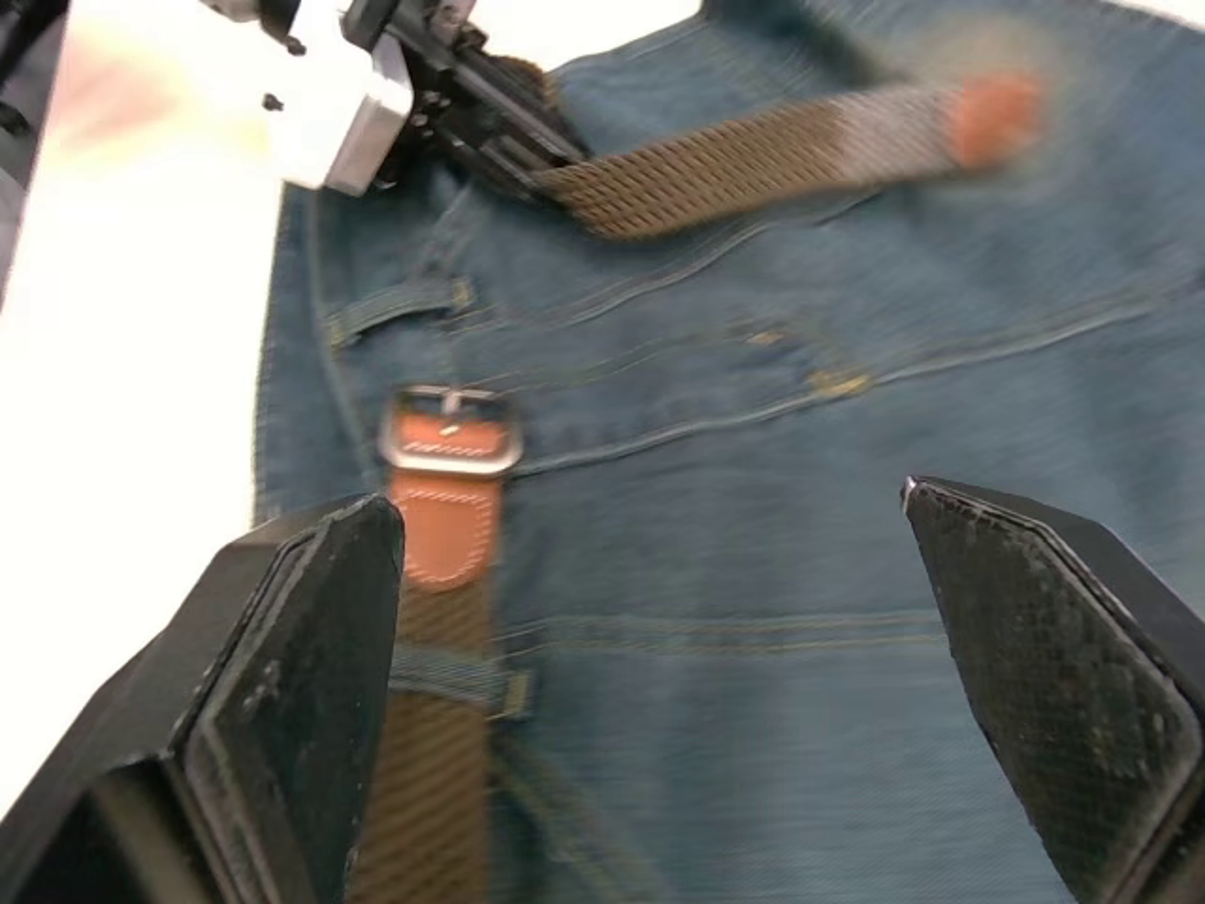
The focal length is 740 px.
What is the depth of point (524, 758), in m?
0.198
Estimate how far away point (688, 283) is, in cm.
28.6
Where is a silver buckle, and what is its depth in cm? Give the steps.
Pixel: (437, 462)
Edges: (380, 424), (520, 437)
Span in pixels = √((520 - 380)² + (437 - 424)²) = 141 px
True span ≈ 4.5 cm
Depth = focal length × true span / span in pixels = 740 × 4.5 / 141 = 23.6 cm
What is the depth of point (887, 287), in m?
0.282
